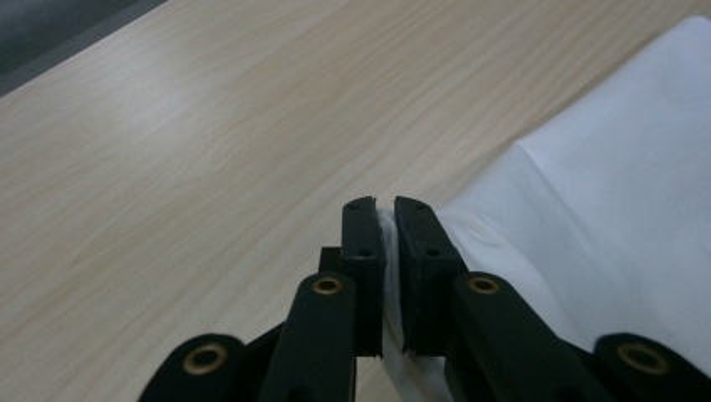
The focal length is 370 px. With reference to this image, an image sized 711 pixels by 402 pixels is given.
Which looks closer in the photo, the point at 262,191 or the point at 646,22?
the point at 262,191

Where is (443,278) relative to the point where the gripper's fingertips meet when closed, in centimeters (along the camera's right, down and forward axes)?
(0.9, 0.9, -3.7)

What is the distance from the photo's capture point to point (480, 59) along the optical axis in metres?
0.25

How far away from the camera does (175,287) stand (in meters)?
0.20

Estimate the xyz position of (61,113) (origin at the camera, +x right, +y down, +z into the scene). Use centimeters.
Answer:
(-21.6, -6.5, 26.4)

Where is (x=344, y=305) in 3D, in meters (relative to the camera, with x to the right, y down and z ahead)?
(-0.002, 0.019, 0.066)

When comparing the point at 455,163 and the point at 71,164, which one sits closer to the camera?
the point at 455,163

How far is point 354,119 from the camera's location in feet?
0.78

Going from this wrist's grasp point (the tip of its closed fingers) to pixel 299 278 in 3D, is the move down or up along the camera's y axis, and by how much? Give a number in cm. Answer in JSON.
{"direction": "down", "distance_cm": 3.5}

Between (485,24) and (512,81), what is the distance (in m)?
0.06

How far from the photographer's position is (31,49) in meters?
1.37

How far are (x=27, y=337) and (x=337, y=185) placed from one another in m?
0.19

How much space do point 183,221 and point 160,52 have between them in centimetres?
15.4

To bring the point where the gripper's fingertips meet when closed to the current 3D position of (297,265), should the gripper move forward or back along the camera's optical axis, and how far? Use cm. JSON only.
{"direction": "forward", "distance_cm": 8.6}

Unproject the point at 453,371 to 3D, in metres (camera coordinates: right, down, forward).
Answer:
(0.020, 0.035, 0.074)

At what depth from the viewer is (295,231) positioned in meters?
0.21

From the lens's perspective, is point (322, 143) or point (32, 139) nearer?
point (322, 143)

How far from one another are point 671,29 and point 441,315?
295 mm

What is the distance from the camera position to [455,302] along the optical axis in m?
0.07

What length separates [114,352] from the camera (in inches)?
7.38

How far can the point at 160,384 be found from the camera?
0.05 meters

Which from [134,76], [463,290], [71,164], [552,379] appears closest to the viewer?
[552,379]

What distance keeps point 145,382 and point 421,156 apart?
0.631 feet

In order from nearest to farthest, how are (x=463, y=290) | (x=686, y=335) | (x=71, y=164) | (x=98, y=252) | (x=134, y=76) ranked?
(x=463, y=290)
(x=686, y=335)
(x=98, y=252)
(x=71, y=164)
(x=134, y=76)

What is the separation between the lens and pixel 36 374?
0.19 metres

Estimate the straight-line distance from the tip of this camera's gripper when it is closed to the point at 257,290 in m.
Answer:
0.11

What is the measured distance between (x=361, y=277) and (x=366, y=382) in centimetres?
11.7
